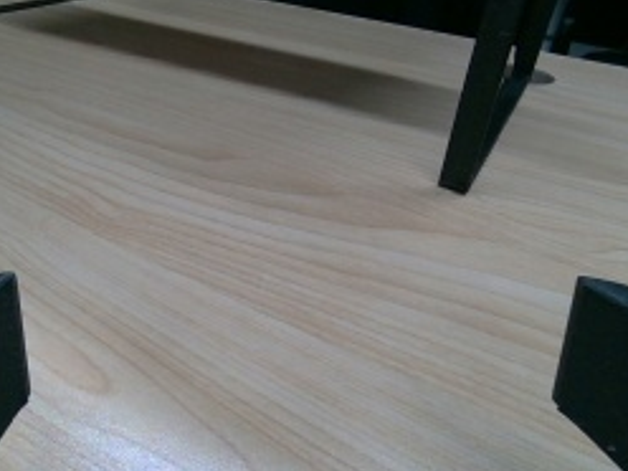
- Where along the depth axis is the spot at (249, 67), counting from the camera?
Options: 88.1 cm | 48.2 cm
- 48.2 cm
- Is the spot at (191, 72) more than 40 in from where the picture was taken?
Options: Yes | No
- No
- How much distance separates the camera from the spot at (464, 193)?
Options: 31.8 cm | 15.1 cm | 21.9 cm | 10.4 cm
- 31.8 cm
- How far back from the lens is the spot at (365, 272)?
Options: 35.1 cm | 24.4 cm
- 24.4 cm
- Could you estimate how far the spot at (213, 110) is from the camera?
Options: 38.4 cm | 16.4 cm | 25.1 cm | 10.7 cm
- 38.4 cm
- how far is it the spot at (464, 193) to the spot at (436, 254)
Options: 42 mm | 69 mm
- 69 mm
